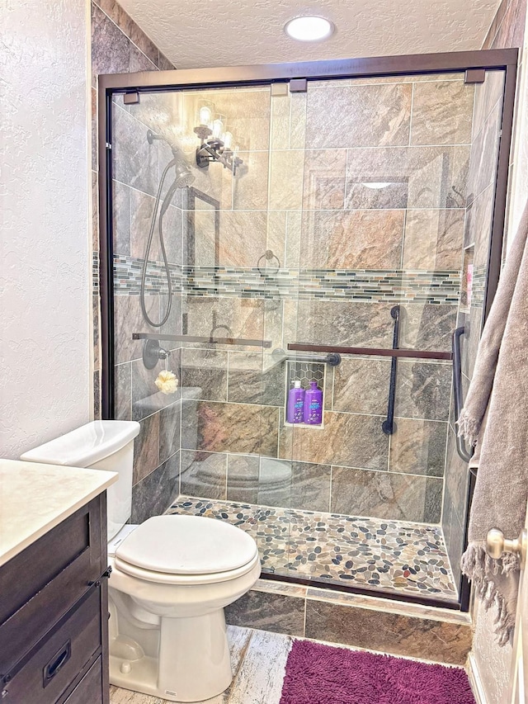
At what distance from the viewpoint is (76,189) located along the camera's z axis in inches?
67.1

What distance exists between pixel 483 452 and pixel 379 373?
1.67 meters

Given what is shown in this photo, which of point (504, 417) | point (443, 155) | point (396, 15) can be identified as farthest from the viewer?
point (443, 155)

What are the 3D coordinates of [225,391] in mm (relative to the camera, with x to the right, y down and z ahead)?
(-200, 206, 2453)

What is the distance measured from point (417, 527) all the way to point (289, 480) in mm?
721

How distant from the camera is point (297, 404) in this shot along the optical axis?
2.47 m

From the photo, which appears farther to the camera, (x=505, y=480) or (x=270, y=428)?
(x=270, y=428)

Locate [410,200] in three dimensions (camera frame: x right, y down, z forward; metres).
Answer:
(0.74, -0.76, 2.39)

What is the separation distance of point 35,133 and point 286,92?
953 millimetres

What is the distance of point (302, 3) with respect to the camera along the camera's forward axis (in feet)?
5.98

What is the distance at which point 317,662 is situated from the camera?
1730 millimetres

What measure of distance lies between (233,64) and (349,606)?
2556 mm

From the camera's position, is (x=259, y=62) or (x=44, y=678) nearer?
(x=44, y=678)

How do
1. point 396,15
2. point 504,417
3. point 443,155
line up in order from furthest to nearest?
point 443,155 → point 396,15 → point 504,417

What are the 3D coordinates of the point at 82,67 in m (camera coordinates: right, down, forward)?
(-0.65, -1.02, 1.70)

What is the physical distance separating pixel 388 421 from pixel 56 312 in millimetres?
1740

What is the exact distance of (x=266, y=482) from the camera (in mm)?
2301

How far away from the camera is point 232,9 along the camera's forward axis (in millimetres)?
1882

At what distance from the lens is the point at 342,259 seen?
2502 millimetres

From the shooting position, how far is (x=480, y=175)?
6.46 ft

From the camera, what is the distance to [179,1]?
184 cm

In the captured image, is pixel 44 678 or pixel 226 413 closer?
pixel 44 678

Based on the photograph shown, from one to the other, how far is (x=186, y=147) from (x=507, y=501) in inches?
76.2
